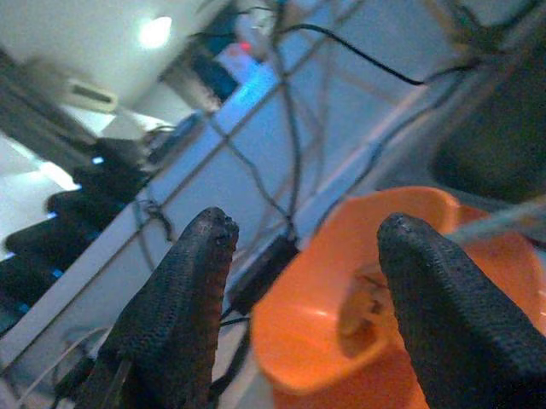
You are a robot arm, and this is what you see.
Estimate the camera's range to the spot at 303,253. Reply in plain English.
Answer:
The z-distance from the camera to the spot at 303,253 is 13.9 inches.
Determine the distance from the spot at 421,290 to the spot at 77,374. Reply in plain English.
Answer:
distance from the spot at 421,290 to the spot at 77,374 is roughly 22.2 inches
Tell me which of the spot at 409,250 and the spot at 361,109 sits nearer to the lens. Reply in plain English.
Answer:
Of the spot at 409,250 and the spot at 361,109, the one in front from the camera's view is the spot at 409,250.
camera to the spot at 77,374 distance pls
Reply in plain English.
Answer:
From the viewpoint of this photo, the spot at 77,374 is 19.2 inches away.
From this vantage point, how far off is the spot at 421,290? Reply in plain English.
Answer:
Relative to the camera, the spot at 421,290 sits at a depth of 3.0 inches.
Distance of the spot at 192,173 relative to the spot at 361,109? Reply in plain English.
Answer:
The actual distance between the spot at 361,109 and the spot at 192,173 is close to 10.9 inches.
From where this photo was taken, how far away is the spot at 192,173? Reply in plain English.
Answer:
The distance between the lens and the spot at 192,173 is 20.3 inches.
